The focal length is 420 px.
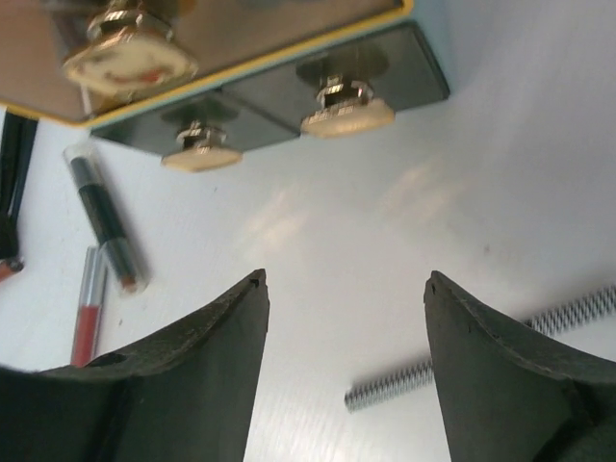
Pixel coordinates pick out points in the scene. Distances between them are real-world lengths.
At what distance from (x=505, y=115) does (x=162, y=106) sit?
0.150 metres

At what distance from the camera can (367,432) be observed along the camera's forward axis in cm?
20.2

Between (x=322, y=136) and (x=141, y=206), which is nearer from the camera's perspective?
(x=322, y=136)

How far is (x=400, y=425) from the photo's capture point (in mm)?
193

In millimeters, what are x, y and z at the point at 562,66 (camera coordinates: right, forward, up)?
(112, 170, 72)

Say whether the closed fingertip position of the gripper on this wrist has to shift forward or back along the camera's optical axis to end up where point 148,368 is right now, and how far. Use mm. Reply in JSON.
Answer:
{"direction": "back", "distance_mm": 77}

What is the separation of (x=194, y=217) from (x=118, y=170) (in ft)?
0.267

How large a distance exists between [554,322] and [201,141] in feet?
0.576

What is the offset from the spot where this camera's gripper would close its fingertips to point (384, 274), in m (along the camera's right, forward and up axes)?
(0.024, 0.055, -0.005)

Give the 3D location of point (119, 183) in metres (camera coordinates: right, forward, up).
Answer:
(-0.131, 0.307, 0.034)

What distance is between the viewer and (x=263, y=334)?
142mm

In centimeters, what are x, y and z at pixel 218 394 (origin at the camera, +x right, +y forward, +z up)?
(-2.0, 9.4, -3.6)

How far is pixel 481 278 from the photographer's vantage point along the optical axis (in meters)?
0.180

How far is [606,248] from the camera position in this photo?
6.17 inches

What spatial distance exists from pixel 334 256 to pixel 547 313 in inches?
4.09

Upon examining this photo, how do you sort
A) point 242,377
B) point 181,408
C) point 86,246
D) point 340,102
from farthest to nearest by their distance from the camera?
point 86,246, point 340,102, point 242,377, point 181,408

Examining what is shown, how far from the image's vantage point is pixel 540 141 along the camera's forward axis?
0.566 ft

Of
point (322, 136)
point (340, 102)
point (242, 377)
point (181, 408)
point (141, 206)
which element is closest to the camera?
point (181, 408)

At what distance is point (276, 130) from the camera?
20.7cm

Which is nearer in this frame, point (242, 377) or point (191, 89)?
point (242, 377)

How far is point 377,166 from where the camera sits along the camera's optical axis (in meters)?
0.210

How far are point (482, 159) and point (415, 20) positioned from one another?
0.081 meters

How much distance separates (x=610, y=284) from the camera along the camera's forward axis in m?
0.155

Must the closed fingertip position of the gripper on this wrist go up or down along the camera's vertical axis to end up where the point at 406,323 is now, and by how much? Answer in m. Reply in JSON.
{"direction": "down", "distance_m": 0.028}

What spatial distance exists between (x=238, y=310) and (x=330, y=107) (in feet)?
0.302

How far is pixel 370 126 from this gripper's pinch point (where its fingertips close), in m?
0.072

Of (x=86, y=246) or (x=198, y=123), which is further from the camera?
(x=86, y=246)
